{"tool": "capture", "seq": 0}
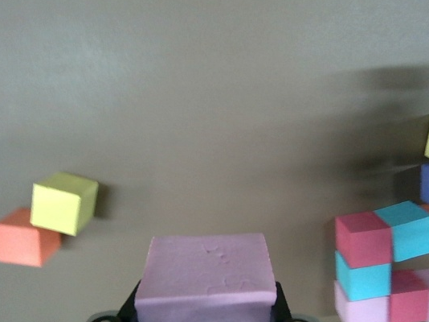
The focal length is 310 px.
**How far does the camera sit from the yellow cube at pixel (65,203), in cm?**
41.1

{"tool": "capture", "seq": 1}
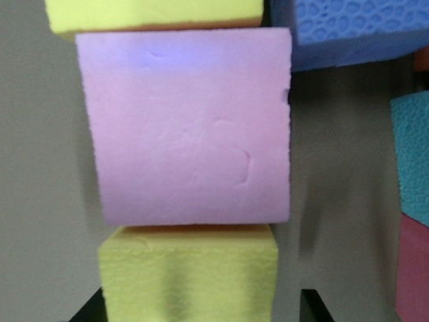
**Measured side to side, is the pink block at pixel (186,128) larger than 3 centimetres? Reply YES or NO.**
YES.

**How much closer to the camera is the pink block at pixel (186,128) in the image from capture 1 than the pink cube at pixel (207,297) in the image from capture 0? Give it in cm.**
3.2

